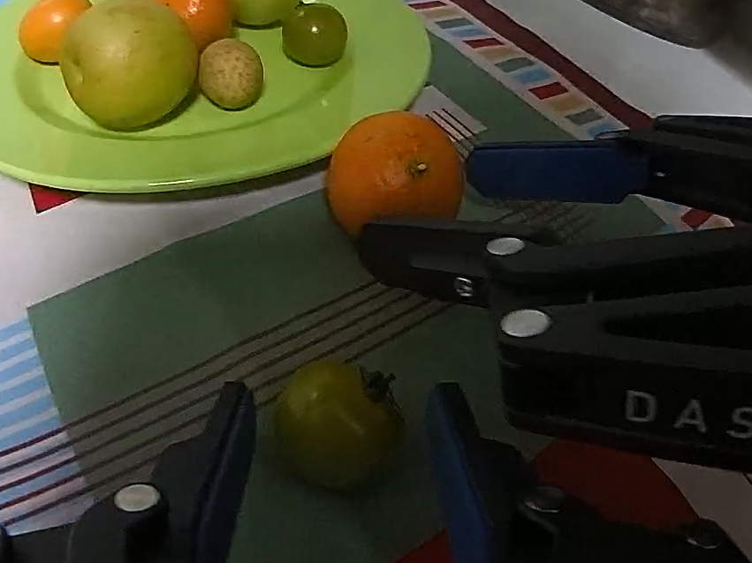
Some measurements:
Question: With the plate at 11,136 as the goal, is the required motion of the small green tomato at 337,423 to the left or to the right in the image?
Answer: left

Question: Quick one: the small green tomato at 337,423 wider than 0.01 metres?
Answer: yes

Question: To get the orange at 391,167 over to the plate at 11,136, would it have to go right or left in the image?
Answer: left

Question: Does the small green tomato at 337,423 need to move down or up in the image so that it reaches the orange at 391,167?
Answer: up

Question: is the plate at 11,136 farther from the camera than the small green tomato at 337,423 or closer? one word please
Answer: farther

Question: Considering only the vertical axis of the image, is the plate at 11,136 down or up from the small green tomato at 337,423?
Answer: up

